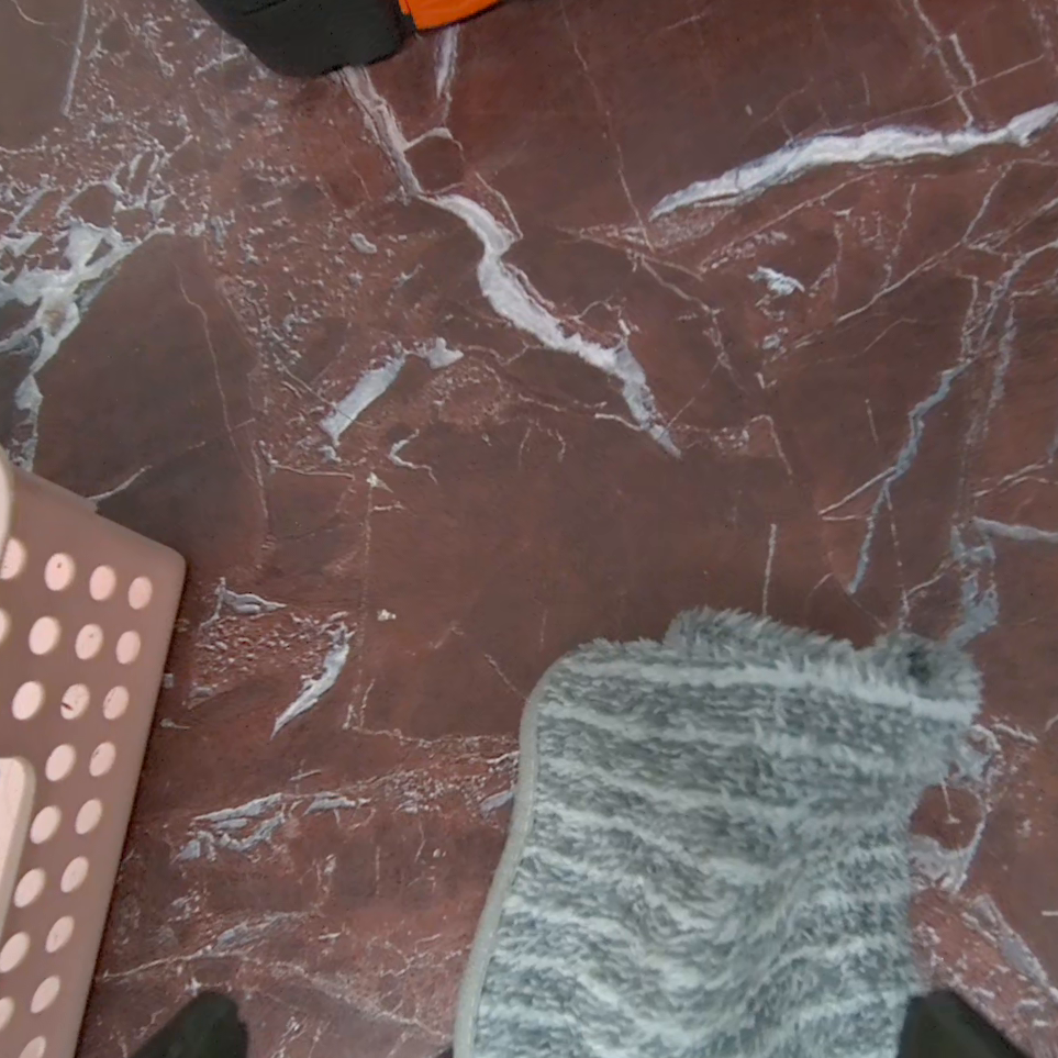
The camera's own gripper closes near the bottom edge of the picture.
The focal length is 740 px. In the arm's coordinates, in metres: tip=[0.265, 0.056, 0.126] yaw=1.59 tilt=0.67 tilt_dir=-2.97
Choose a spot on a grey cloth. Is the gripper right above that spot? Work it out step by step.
Grey cloth: pixel (693, 977)
Spot straight below the gripper: (617, 906)
Gap right in the image ≈ 0.018 m
Gap up in the image ≈ -0.009 m
Image right, in the arm's axes = (cos(yaw), sin(yaw)) = (cos(1.59), sin(1.59)) = (-0.019, 1.000)
Image up, in the arm's axes = (-sin(yaw), cos(yaw)) = (-1.000, -0.019)
Move = gap right × image right + gap up × image up = 0.018 × (-0.019, 1.000) + (-0.009) × (-1.000, -0.019) = (0.009, 0.018) m
Target = tip + move = (0.265, 0.056) + (0.009, 0.018) = (0.274, 0.074) m
Length of the move = √(0.009² + 0.018²) = 0.02012 m
Lined up (within 0.02 m)? 0.02012 ≥ 0.02, so no
